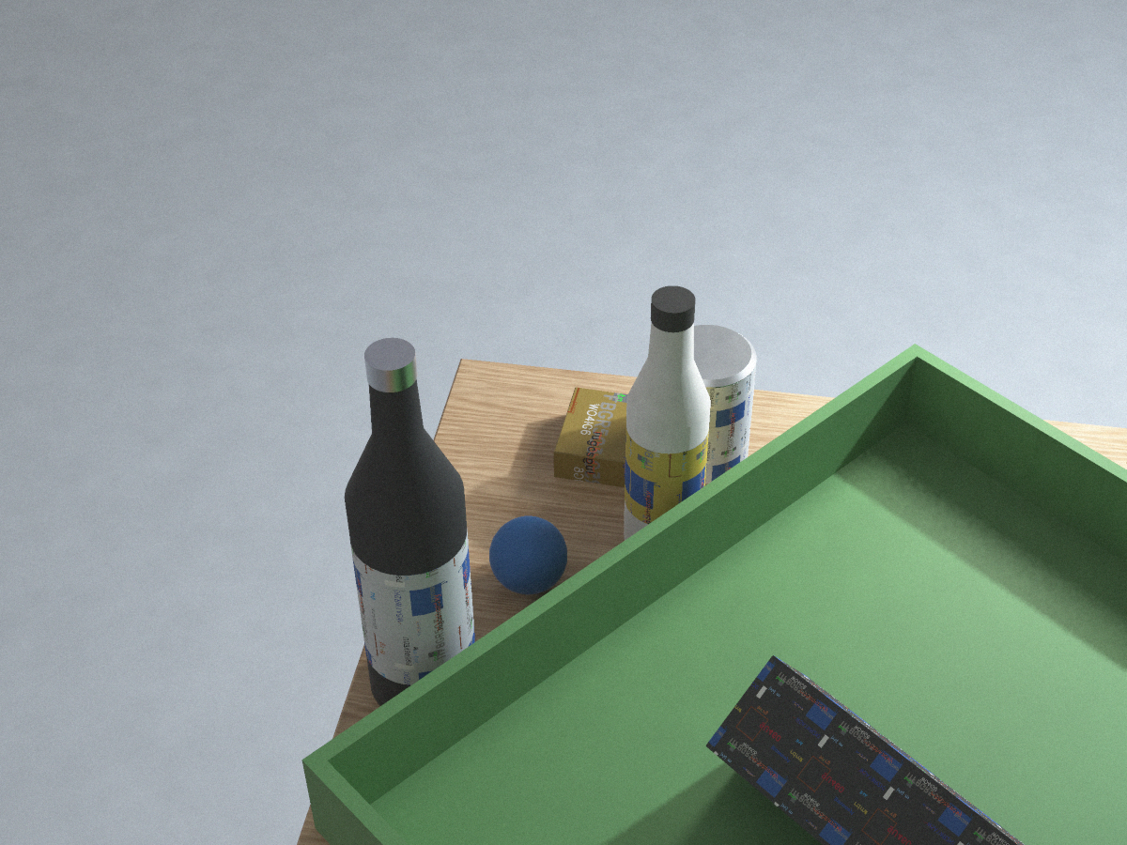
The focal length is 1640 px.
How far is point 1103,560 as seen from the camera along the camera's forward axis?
4.067ft

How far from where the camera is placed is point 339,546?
2118 mm

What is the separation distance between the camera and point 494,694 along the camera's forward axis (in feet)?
3.680

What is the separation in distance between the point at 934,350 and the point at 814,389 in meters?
0.203

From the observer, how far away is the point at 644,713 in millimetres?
1137

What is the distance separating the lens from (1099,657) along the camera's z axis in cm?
117.0

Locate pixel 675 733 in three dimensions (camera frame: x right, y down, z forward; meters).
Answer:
(0.077, 0.213, 1.124)

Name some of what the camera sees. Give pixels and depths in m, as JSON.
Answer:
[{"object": "ball", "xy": [528, 555], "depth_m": 1.185}]

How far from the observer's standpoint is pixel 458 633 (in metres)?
1.098

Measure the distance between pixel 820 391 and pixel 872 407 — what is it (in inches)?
41.14

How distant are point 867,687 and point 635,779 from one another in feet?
0.597

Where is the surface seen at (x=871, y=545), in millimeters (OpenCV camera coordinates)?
(235, 94, 1253)

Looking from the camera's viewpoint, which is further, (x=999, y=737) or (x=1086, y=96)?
(x=1086, y=96)

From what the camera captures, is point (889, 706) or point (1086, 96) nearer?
point (889, 706)

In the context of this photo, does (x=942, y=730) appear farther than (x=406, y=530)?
Yes

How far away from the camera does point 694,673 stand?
1.163 meters

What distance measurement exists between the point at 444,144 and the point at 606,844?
1.924 m

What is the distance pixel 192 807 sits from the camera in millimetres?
1826
